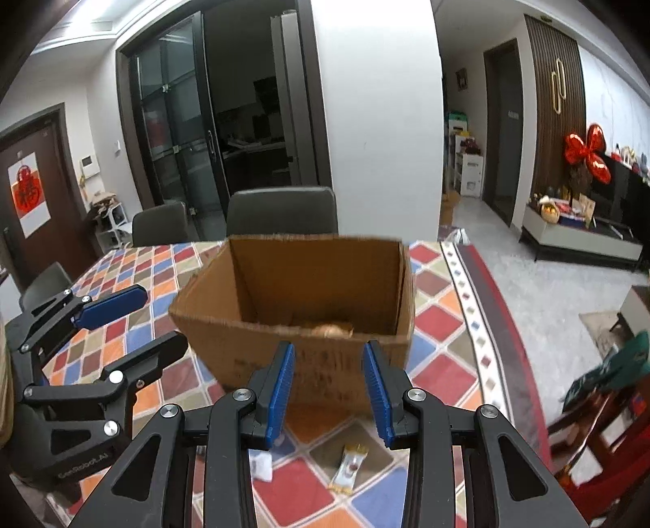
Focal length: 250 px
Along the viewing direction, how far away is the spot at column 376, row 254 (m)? Approximately 0.289 m.
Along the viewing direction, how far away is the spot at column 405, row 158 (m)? Approximately 1.126 m.
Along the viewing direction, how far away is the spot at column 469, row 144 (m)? Approximately 2.680 m.
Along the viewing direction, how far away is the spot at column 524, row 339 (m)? Approximately 1.072 m.
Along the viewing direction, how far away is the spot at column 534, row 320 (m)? Approximately 1.155 m.
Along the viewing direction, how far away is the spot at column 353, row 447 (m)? Approximately 0.228 m.
